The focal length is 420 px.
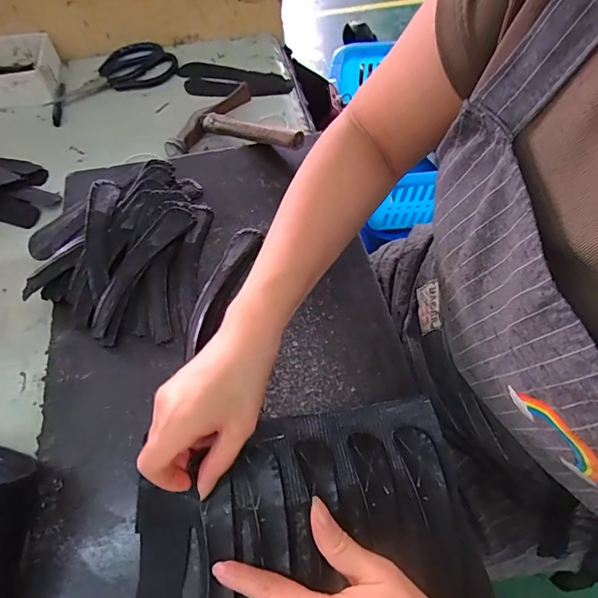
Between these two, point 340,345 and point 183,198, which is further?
point 183,198

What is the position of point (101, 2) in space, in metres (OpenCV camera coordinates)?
(-0.262, -0.393, 0.561)

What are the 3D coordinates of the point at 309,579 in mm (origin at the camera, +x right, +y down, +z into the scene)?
(7, 184, 278)

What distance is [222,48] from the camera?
0.630 metres

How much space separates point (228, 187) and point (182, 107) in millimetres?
211

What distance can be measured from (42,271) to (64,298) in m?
0.034

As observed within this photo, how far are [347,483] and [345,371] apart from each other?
87 millimetres

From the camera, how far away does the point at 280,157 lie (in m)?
0.483

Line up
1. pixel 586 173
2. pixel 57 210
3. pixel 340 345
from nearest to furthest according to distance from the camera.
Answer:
pixel 586 173 < pixel 340 345 < pixel 57 210

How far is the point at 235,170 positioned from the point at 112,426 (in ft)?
0.952

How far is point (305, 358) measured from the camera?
1.180ft

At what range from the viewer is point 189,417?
266 mm

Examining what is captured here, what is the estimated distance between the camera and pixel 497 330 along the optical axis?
252 mm

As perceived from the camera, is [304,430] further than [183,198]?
No

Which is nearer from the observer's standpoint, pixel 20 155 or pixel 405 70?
pixel 405 70

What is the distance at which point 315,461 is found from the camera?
31.3 centimetres

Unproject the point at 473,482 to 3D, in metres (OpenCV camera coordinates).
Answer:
(0.168, 0.176, 0.405)

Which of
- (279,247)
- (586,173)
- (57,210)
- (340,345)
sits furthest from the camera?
(57,210)

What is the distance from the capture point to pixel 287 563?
0.928 feet

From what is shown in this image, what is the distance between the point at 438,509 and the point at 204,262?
0.937ft

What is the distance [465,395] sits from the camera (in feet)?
1.271

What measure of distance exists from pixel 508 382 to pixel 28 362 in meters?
0.403

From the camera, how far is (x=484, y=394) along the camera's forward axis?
0.993ft
